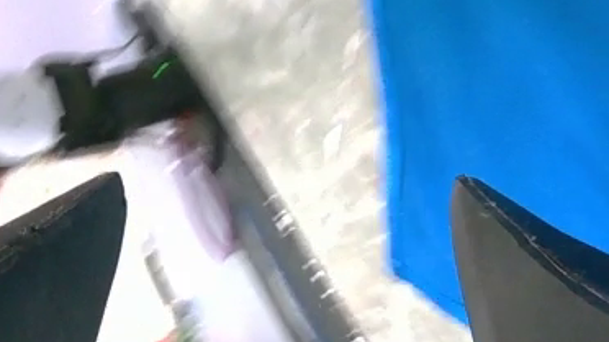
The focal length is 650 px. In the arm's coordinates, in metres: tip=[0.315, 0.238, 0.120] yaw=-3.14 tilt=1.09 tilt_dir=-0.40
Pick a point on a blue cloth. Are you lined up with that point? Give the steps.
Blue cloth: at (598, 31)
Spot straight below the gripper: (590, 90)
Error right in the picture ≈ -0.002 m
Error up in the picture ≈ 0.018 m
Picture right, in the arm's axes = (cos(yaw), sin(yaw)) = (cos(-3.14), sin(-3.14)) = (-1.000, -0.002)
Picture up, in the arm's axes = (-sin(yaw), cos(yaw)) = (0.002, -1.000)
Move = error right * picture right + error up * picture up = -0.002 * (-1.000, -0.002) + 0.018 * (0.002, -1.000) = (0.002, -0.018) m
New position = tip + move = (0.315, 0.238) + (0.002, -0.018) = (0.317, 0.220) m
Length of the move = sqrt(0.002^2 + (-0.018)^2) = 0.018 m
Lined up (within 0.02 m)? 0.018 < 0.02, so yes
